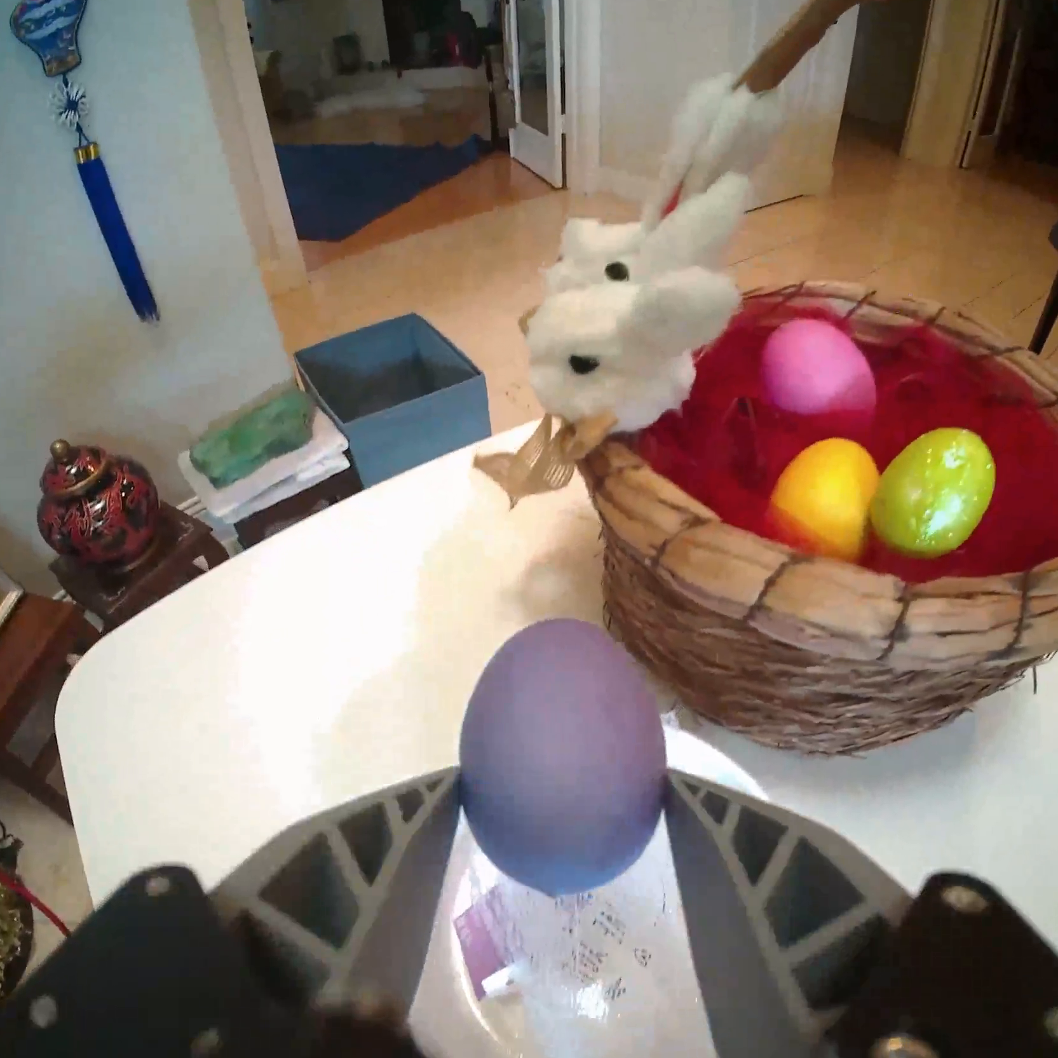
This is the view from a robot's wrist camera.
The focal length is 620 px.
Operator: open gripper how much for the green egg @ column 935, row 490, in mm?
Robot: 34mm
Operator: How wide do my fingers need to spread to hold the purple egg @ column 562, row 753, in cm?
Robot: 4.1cm
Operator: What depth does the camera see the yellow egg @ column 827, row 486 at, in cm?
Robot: 21.1cm
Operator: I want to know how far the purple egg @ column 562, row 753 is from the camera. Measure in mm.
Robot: 115mm
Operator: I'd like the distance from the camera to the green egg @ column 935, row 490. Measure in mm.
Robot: 185mm
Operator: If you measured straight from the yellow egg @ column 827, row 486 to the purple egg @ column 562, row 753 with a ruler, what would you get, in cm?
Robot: 15.1cm
